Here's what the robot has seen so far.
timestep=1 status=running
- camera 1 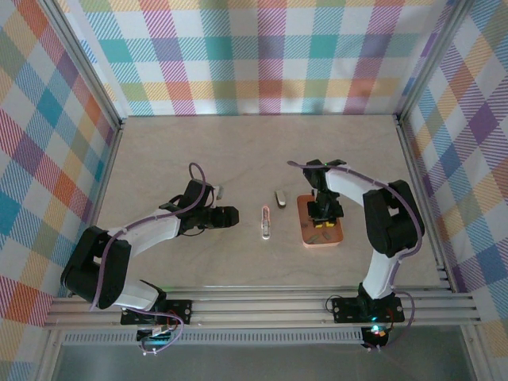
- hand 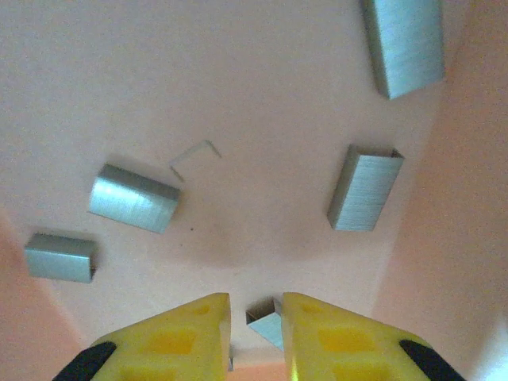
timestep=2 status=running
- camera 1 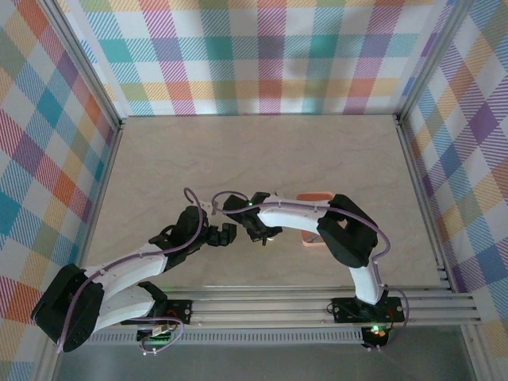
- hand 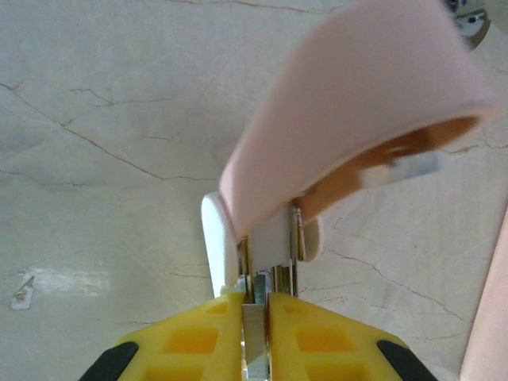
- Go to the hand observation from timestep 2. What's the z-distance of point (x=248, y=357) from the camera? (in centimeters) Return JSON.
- {"answer_cm": 8.2}
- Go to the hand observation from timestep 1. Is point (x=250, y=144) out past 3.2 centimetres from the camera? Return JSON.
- {"answer": true}
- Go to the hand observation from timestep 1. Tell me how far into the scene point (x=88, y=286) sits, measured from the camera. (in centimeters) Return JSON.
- {"answer_cm": 10.4}
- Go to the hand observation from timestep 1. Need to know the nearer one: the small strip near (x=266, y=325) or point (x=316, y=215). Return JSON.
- {"answer": "point (x=316, y=215)"}
